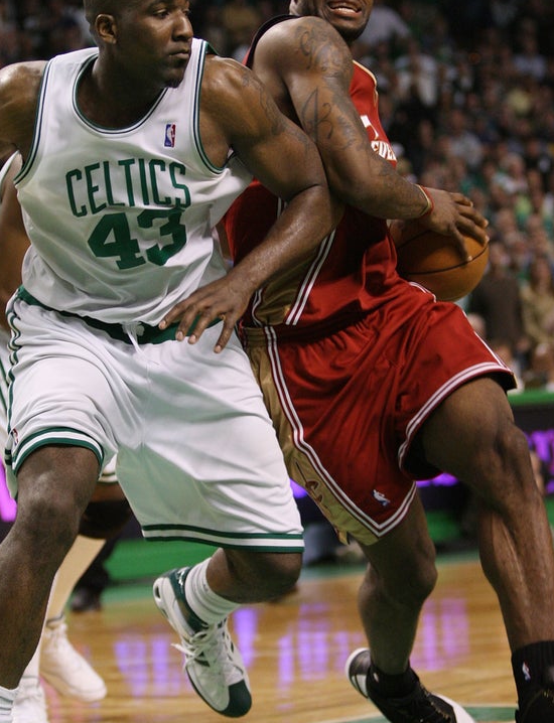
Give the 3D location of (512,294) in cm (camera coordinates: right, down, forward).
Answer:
(192, -55, 2601)

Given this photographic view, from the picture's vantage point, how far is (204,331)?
801cm

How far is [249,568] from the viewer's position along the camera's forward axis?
324 inches

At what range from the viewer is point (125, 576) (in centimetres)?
1916

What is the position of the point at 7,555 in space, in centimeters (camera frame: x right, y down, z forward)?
(-58, 42, 691)

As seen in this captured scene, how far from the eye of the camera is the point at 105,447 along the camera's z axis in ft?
24.8

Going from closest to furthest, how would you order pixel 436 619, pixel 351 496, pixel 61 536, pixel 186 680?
pixel 61 536 < pixel 351 496 < pixel 186 680 < pixel 436 619

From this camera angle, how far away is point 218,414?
791 cm

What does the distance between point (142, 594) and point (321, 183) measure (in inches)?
420

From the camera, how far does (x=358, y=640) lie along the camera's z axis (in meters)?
14.0

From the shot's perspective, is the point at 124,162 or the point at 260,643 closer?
the point at 124,162

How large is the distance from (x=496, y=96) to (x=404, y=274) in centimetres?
2648

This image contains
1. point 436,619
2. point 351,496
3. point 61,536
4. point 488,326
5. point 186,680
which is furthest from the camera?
point 488,326

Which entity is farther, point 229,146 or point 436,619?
point 436,619

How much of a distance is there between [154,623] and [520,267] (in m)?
12.8

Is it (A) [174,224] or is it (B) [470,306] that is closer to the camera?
(A) [174,224]

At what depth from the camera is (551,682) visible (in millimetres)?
7551

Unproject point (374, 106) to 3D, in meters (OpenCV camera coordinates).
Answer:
(0.28, -0.74, 9.23)

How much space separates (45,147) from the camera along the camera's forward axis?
7.65m

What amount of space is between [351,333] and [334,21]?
1036 millimetres

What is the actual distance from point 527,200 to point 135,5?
24.6 metres

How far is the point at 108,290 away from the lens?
26.0ft

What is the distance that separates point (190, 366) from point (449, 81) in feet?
89.2
